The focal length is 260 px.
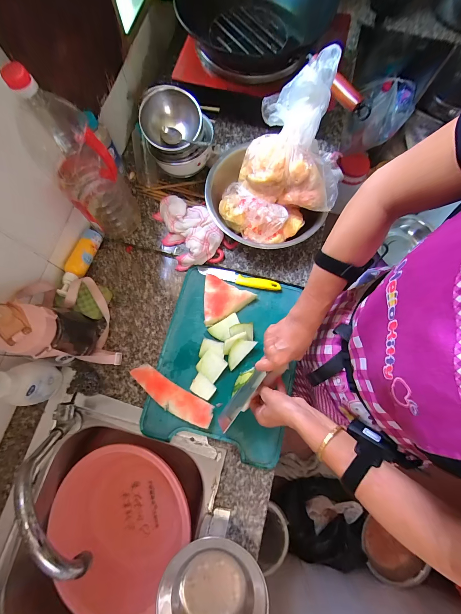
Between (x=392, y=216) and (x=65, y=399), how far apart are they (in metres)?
0.683

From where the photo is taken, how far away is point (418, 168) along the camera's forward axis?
11.21 inches

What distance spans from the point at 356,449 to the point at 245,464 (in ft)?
0.795

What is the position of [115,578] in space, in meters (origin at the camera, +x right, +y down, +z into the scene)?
(-0.233, 0.552, 0.517)

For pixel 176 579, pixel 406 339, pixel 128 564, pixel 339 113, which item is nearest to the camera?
pixel 406 339

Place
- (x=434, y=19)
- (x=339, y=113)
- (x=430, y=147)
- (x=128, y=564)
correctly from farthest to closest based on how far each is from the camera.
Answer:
1. (x=434, y=19)
2. (x=339, y=113)
3. (x=128, y=564)
4. (x=430, y=147)

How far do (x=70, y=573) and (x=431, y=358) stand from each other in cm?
45.8

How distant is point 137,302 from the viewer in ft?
1.968

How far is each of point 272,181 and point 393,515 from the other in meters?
0.546

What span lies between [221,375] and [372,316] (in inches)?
13.28

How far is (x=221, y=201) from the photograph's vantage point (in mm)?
576

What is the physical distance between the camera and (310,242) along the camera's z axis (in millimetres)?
614

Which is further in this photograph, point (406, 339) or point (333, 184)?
point (333, 184)

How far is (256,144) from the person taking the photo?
0.505 meters

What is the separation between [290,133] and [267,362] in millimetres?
423

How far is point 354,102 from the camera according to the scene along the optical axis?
0.472 metres

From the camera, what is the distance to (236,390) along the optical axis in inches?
20.75

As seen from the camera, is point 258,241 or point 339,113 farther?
point 339,113

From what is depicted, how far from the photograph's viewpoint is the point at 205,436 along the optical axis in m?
0.528

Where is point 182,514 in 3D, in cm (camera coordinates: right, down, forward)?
(-9.4, 40.4, 49.7)

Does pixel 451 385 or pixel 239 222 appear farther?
pixel 239 222

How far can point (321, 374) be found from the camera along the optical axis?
0.446m

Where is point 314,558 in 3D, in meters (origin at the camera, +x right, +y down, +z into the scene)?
(0.317, 0.945, 0.958)
